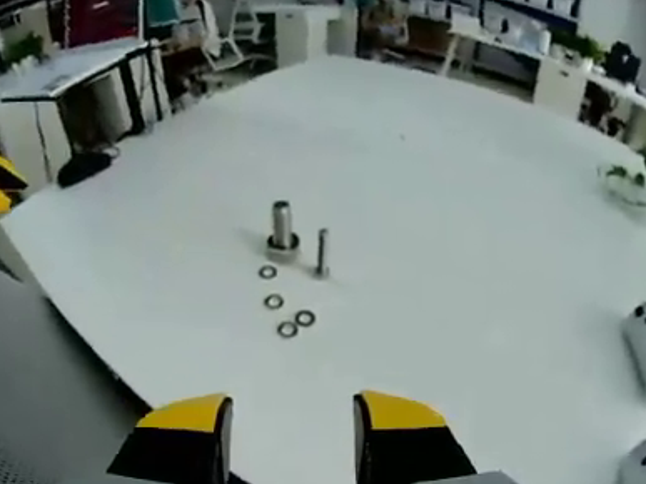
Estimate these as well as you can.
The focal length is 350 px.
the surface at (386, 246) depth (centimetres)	41
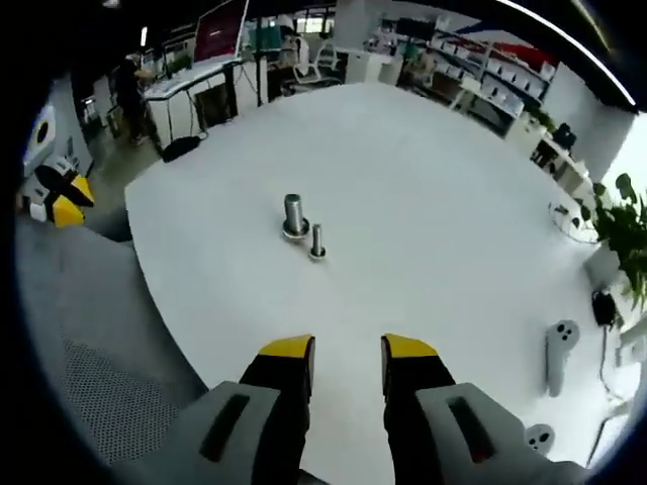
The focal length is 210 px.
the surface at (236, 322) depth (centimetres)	21
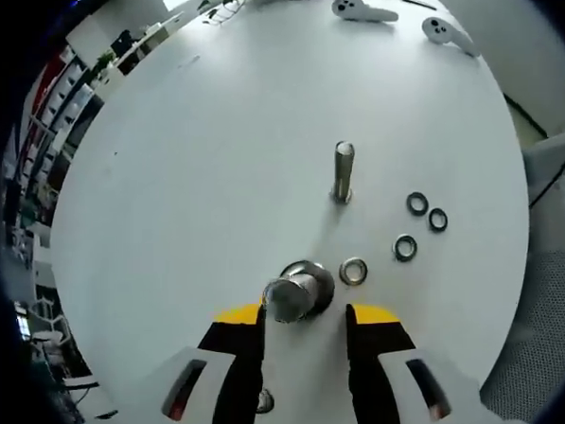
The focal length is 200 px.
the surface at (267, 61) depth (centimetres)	23
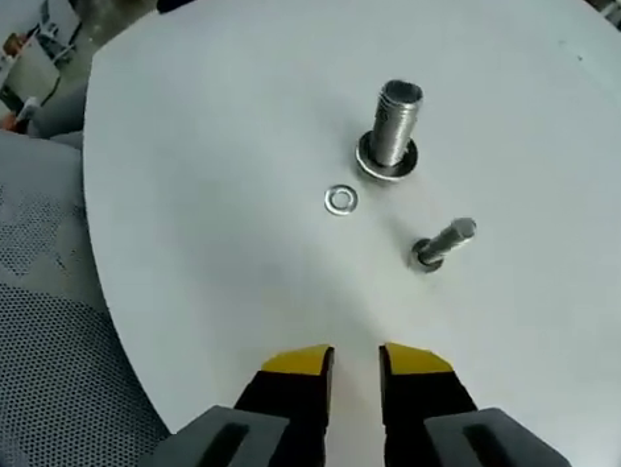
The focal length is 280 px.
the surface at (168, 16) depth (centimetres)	28
